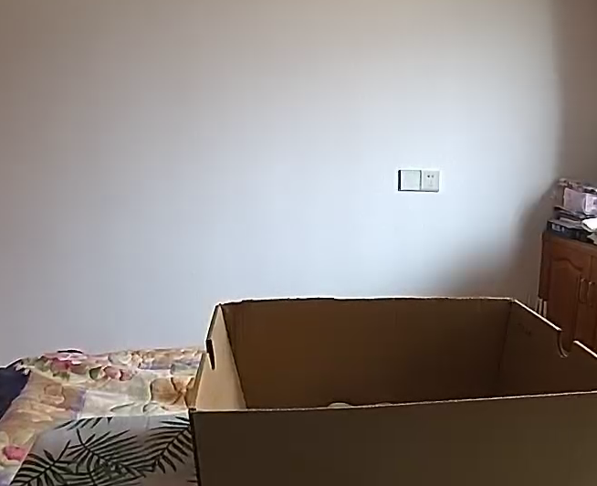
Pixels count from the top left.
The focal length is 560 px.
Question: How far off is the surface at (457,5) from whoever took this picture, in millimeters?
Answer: 2125

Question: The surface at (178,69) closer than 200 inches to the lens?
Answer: Yes

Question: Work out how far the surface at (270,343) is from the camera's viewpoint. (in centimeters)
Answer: 54.2

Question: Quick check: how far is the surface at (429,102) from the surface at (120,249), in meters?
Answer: 1.345

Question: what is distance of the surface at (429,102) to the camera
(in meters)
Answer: 2.186

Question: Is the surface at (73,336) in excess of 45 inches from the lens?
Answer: Yes

